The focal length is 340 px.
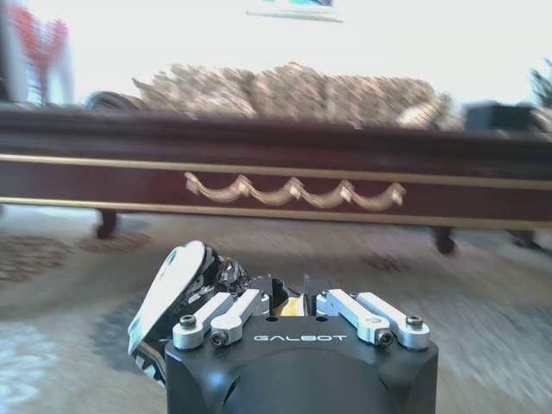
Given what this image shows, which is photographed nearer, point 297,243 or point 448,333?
point 448,333

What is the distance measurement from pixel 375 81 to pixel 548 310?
1782mm

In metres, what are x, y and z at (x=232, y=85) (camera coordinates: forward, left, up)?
(2.278, 0.266, 0.841)

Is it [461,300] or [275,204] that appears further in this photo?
[461,300]

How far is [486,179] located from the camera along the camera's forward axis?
70.4 centimetres

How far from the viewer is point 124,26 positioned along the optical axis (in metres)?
2.492

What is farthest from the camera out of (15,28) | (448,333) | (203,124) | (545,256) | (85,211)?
(15,28)

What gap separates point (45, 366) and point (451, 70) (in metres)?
3.002

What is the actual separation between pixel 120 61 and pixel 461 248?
261.7cm

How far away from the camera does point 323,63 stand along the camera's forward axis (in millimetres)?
2570

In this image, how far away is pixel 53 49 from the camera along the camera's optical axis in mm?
2434

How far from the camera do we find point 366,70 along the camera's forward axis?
2581 mm

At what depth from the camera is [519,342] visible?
83.0 cm

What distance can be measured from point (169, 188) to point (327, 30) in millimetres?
2324

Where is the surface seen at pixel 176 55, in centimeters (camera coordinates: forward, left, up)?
(254.4, 72.4, 117.2)

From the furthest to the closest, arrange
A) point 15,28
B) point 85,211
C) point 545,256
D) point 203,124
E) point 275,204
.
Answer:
point 15,28 → point 85,211 → point 545,256 → point 275,204 → point 203,124

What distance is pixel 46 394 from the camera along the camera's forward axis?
597 mm

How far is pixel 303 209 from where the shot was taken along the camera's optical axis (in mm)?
724

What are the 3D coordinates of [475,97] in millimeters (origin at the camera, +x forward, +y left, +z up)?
(2616, -1602, 878)

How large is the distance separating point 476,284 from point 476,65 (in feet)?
7.032

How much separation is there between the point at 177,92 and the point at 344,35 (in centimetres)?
132.6

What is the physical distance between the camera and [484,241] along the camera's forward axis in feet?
5.651

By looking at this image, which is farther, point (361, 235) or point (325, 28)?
point (325, 28)
